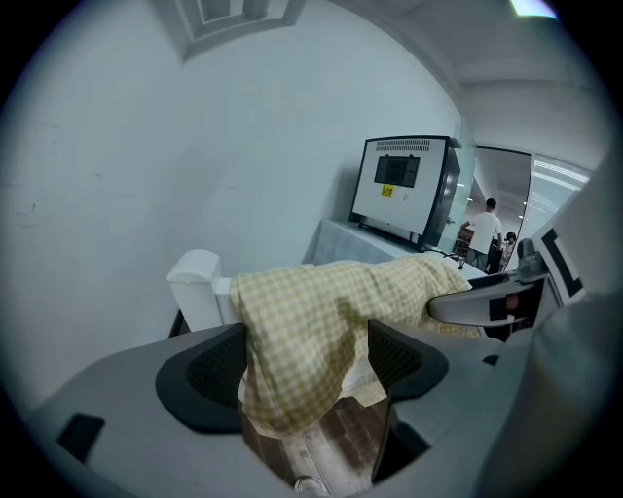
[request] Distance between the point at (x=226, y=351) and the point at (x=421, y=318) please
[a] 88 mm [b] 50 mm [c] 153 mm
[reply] [c]
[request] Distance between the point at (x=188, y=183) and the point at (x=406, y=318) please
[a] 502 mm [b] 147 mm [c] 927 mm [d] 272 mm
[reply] [c]
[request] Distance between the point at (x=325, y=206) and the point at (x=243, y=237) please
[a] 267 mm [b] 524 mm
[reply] [b]
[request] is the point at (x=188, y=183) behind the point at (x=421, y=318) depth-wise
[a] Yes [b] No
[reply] [a]
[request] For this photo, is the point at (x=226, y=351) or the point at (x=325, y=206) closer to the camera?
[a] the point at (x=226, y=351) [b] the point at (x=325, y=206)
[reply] [a]
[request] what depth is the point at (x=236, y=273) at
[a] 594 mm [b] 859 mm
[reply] [b]
